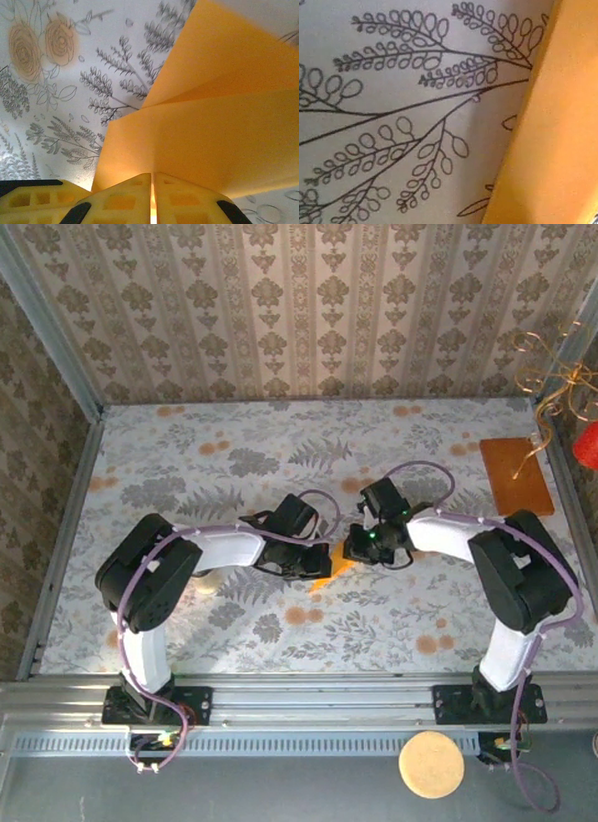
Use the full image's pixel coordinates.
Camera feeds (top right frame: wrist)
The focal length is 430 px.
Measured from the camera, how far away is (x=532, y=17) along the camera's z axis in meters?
0.078

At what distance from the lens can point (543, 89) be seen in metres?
0.083

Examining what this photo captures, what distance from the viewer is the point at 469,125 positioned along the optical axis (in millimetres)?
79

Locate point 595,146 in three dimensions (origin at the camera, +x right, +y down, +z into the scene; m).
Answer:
(0.033, 0.008, 0.092)

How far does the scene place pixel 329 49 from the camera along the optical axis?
66mm

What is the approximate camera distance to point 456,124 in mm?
78

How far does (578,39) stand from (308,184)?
0.055m

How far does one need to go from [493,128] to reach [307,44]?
0.115ft

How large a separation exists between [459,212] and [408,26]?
3.6cm

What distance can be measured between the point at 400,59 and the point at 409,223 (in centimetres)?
3.0

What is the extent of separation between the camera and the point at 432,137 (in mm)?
77

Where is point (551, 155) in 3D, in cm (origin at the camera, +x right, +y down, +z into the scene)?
(2.1, 0.9, 8.7)

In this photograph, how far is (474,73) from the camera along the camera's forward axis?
0.252ft

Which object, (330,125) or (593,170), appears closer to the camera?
(330,125)

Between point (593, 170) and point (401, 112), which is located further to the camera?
point (593, 170)

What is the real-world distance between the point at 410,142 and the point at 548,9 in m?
0.035

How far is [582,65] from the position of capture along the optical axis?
84mm

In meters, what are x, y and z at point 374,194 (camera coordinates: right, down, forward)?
(-0.012, 0.014, 0.075)

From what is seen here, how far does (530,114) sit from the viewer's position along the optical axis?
0.083 metres
